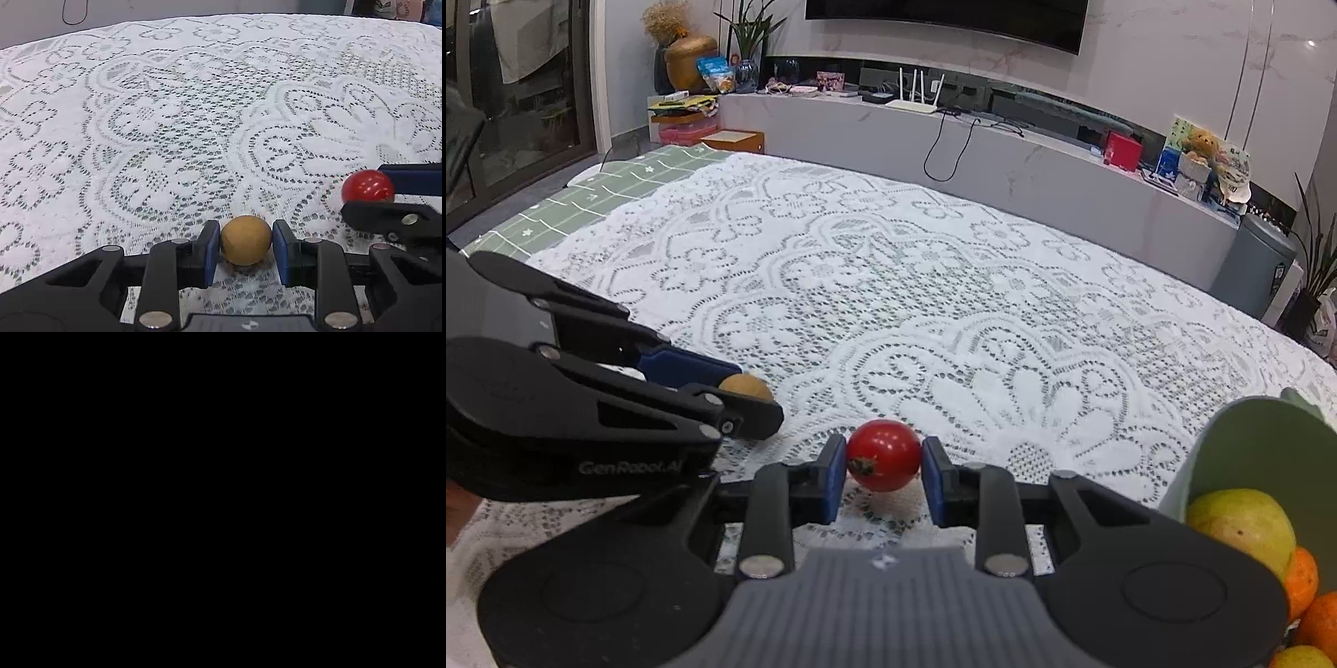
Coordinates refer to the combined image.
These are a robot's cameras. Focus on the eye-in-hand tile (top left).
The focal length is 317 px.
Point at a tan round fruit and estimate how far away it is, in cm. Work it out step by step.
Location: (246, 240)
Endpoints: (246, 215), (246, 267)
Span in pixels = 267 - 215 = 52 px
Actual span ≈ 2.6 cm
Distance from the camera = focal length · actual span / span in pixels = 317 · 2.6 / 52 = 15.9 cm
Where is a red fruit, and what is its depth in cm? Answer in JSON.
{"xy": [366, 184], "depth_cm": 16.3}
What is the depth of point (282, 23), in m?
0.436
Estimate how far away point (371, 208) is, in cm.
14.7
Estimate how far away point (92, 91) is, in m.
0.270
